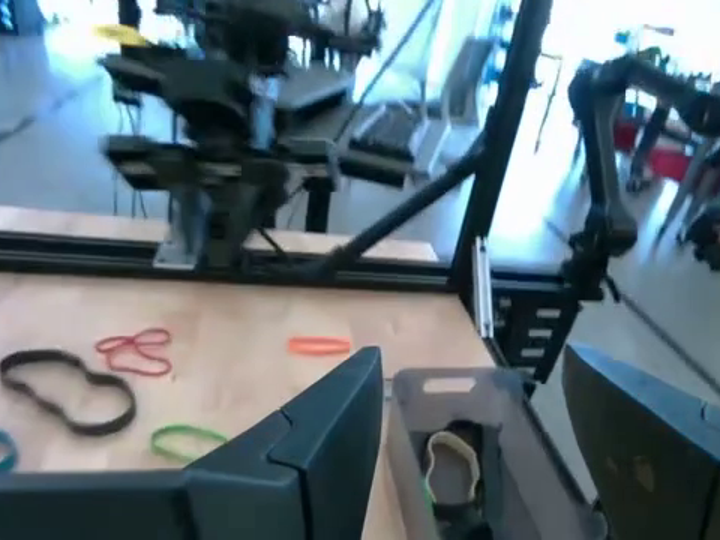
whats the distance to the bin at (459, 414) from the gripper fingers
Use mm.
Answer:
427 mm.
